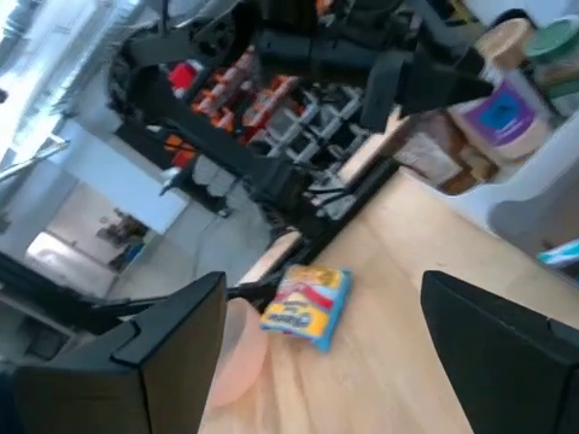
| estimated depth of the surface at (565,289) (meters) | 0.31 |
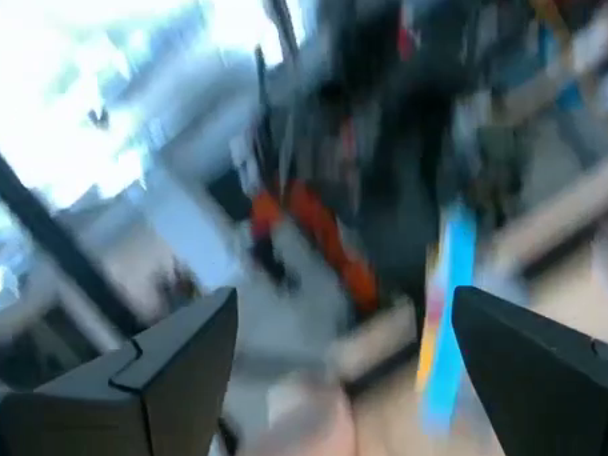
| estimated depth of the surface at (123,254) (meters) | 4.58 |
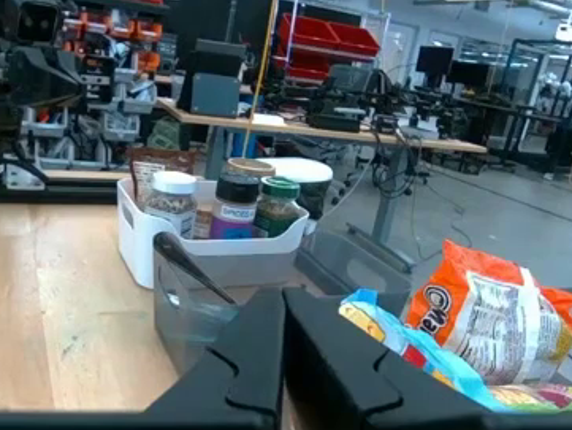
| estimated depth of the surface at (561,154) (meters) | 5.48 |
